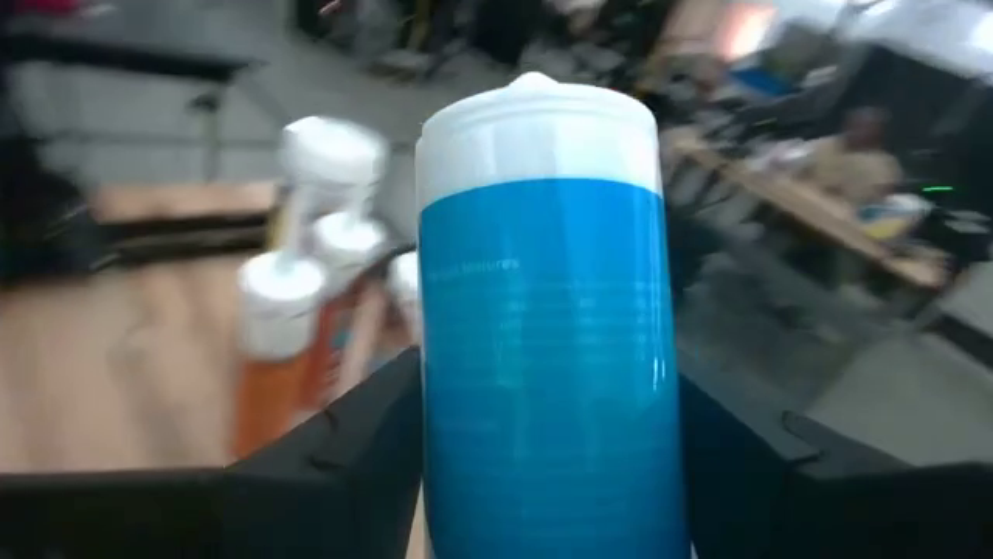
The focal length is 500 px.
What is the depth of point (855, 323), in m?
2.28
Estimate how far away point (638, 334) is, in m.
0.08
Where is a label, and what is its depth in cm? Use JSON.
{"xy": [553, 474], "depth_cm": 7.6}
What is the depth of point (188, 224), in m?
0.66
